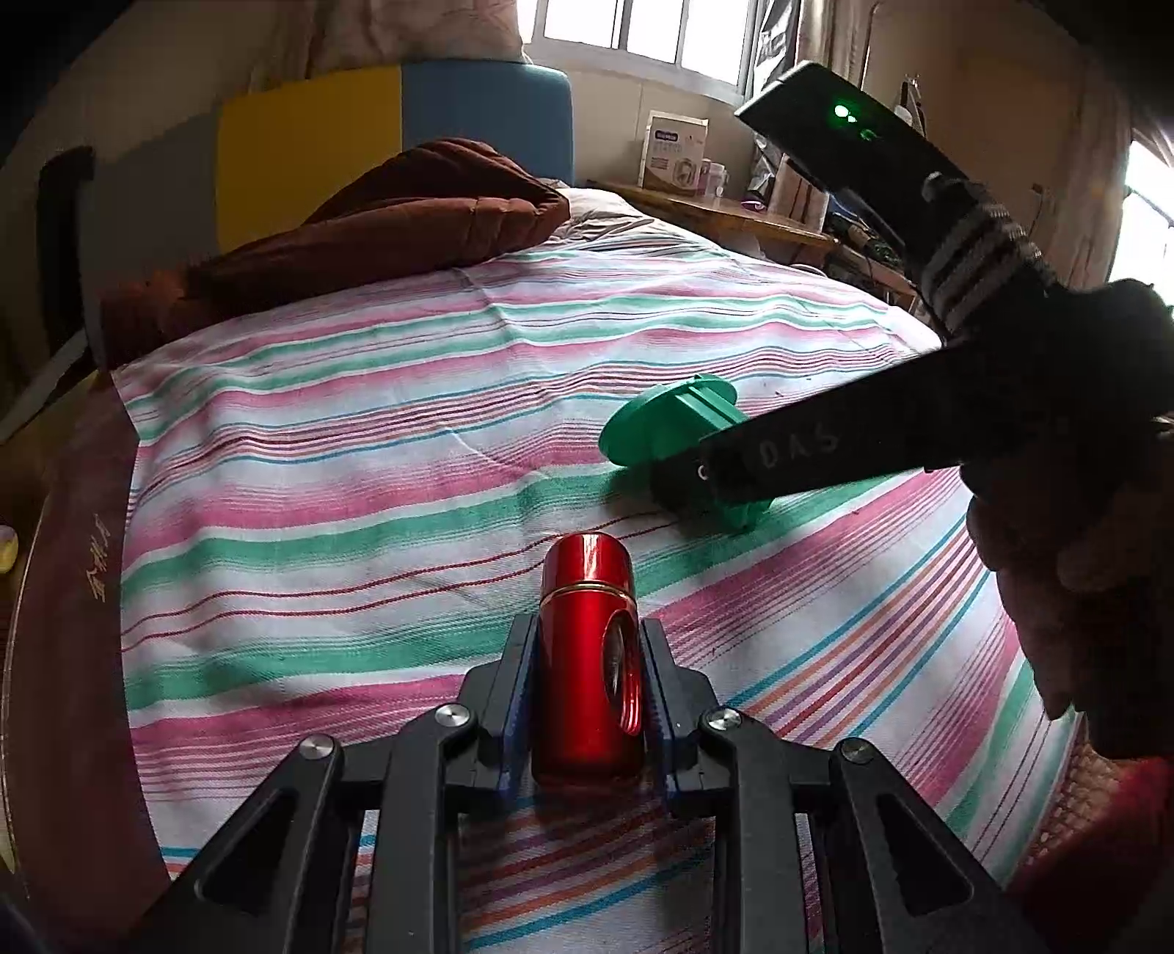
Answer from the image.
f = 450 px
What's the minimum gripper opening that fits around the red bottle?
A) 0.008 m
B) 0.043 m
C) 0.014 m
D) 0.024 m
D)
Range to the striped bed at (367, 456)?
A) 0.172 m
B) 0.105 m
A)
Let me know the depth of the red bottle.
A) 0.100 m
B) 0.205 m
A)
